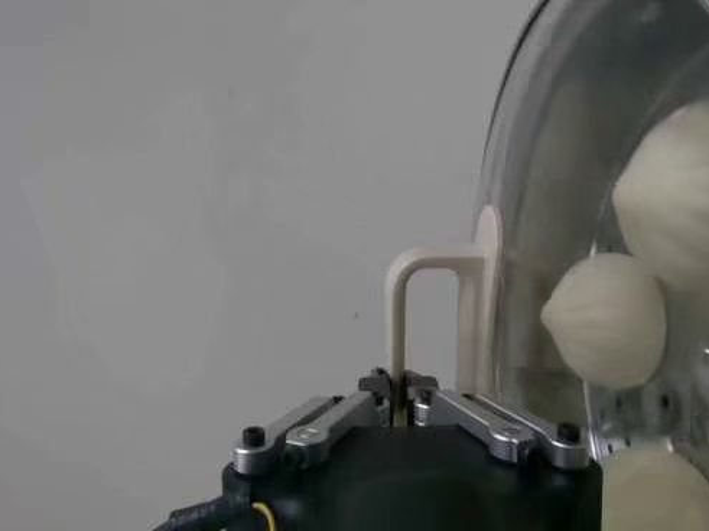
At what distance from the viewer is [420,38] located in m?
0.464

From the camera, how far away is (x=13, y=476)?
1.901ft

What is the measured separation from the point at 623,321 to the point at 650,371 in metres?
0.031

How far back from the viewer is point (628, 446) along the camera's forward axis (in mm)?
264

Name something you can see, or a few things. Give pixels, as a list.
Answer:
- glass (540, 217)

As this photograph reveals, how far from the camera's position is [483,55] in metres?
0.465

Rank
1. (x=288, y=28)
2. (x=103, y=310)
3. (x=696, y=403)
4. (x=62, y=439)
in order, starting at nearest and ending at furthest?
(x=696, y=403)
(x=288, y=28)
(x=103, y=310)
(x=62, y=439)

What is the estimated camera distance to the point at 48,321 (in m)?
0.539

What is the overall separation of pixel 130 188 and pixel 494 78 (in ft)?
1.277

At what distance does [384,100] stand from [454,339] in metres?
0.261

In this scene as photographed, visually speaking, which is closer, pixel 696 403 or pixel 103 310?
pixel 696 403

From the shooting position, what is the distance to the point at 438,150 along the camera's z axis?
1.577ft

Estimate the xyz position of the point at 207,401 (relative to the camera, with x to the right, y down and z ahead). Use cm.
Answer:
(-16.7, 15.5, 54.3)

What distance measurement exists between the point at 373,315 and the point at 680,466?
1.101 feet

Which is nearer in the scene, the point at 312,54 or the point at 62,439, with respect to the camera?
the point at 312,54

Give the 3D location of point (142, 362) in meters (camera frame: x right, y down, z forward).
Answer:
(-0.236, 0.109, 0.534)

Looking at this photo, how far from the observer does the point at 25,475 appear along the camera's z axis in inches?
22.81

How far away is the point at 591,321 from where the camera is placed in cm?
24.8
